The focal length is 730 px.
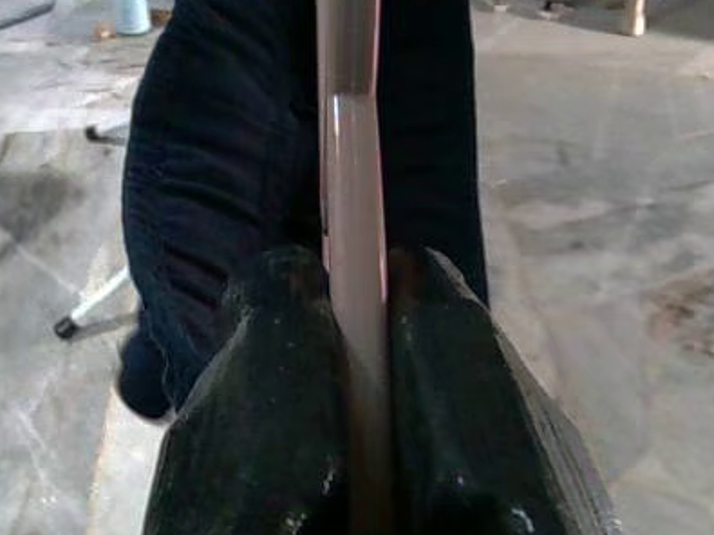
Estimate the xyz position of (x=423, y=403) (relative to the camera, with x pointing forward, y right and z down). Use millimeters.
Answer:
(65, 6, 12)

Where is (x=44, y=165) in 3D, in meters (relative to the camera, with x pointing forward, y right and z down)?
(1.358, -0.596, -0.194)

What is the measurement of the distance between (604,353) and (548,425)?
113.3 centimetres

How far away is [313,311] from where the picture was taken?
2.95 inches

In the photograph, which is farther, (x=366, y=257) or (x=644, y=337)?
(x=644, y=337)

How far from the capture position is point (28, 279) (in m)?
1.155

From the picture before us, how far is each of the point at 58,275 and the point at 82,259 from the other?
4.8cm

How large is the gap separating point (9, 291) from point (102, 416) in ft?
0.980

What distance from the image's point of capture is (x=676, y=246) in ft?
4.337

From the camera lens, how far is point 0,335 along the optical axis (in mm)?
1072

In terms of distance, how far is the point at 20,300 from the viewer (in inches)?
44.10

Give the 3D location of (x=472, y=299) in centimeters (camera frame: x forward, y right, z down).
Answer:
(7.9, 1.2, 0.3)

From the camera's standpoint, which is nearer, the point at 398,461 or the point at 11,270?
the point at 398,461

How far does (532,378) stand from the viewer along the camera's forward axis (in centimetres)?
7.0

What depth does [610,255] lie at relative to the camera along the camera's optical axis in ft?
4.239

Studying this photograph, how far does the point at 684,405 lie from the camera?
1.083 meters

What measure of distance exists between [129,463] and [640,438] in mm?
684

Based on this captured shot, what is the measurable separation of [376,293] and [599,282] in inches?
48.26

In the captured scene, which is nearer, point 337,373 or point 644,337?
point 337,373

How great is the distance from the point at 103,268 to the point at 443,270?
3.865 ft

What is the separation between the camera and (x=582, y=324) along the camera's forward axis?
3.854 feet
